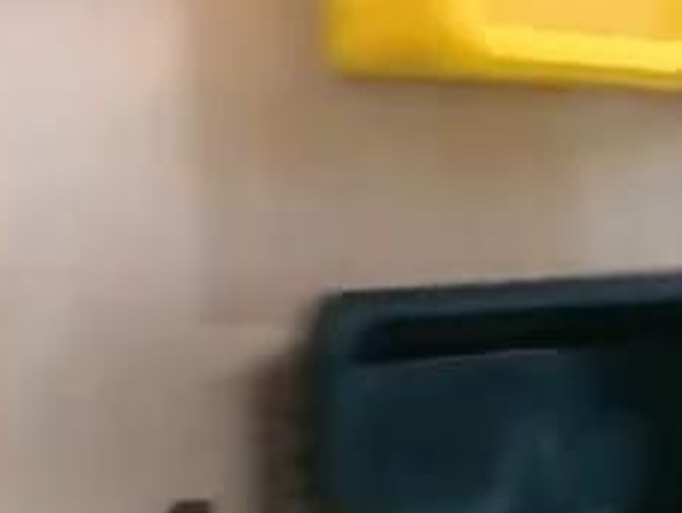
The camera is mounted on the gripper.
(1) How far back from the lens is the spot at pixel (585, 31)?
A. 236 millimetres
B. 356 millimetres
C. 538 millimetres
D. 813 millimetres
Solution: A.
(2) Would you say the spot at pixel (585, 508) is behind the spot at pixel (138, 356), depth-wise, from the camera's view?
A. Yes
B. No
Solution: A.
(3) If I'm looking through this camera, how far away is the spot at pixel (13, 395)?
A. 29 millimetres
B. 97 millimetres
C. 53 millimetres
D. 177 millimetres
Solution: D.
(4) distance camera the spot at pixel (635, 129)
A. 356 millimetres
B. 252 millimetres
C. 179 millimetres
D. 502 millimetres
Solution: B.
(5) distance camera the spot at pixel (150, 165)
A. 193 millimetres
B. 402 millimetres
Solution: A.
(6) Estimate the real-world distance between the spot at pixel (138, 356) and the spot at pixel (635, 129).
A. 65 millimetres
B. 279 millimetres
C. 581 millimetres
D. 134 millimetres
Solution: D.
